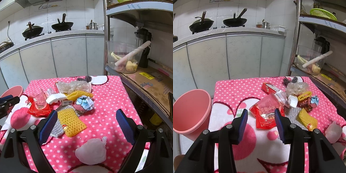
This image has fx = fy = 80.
Prompt: Camera-to-red carton at x=269, y=88 range, in cm? No need to be exact. Write numbers in words.
Response: Thirty centimetres.

Prompt: Tell me the distance from the camera to the pink polka-dot cloth at x=235, y=90. Use cm. No need to be exact. Write numbers in words.
Response: Thirty-two centimetres.

Prompt: Tell me how far into the scene the red snack packet at x=266, y=114 sits, measured from the camera. Use cm. No need to be exact. Write numbers in words.
Response: Twenty-one centimetres.

Prompt: how far away is the spot at x=260, y=49 from the camera in this shot
Use cm. No need to be exact. Write numbers in words.
Response: Eighty-nine centimetres.

Prompt: Straight-line distance, the pink polka-dot cloth at x=235, y=90 to the red snack packet at x=266, y=114, in cm? No need to be exact. Write numbers in words.
Response: Seventeen centimetres.

Prompt: Depth estimate for the spot at x=259, y=122, please. Use cm. No need to be exact. Write numbers in words.
Response: Nineteen centimetres.

Prompt: Along the viewing direction, how far away is the spot at x=303, y=125, in cm? No need to be exact. Write numbers in words.
Response: Nineteen centimetres.

Prompt: Please tell me the depth of the spot at x=258, y=98 as seen from the camera. Use cm. No need to be exact. Write numbers in words.
Response: Thirty centimetres.

